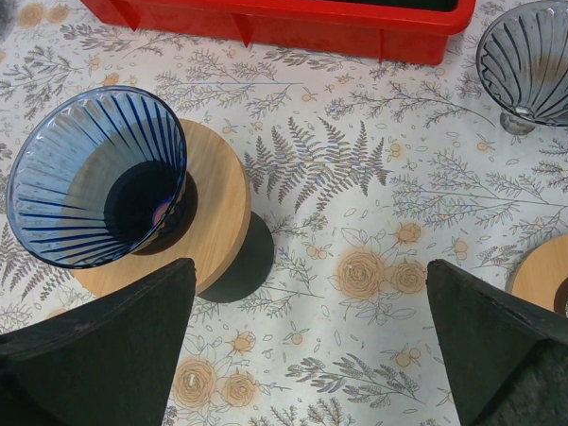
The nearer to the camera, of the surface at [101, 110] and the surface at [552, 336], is the surface at [552, 336].
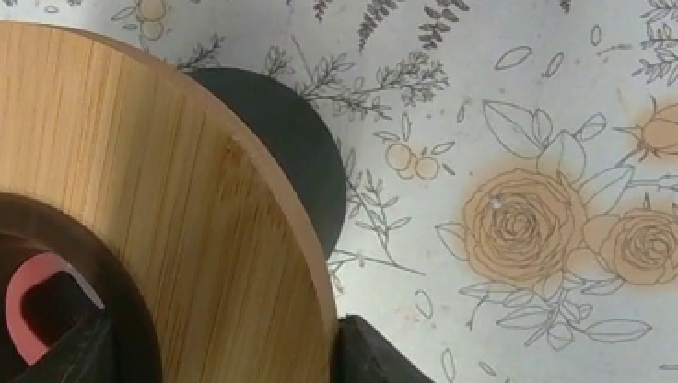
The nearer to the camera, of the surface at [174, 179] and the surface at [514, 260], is the surface at [174, 179].
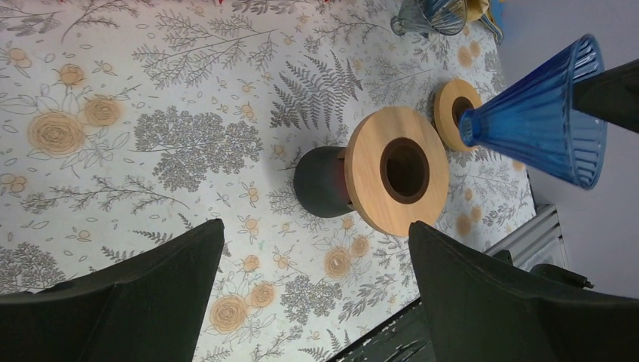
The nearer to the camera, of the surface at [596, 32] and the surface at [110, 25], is the surface at [110, 25].
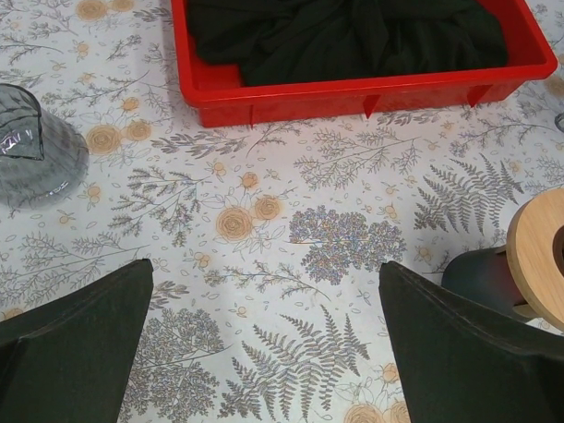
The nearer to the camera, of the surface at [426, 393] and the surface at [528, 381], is the surface at [528, 381].
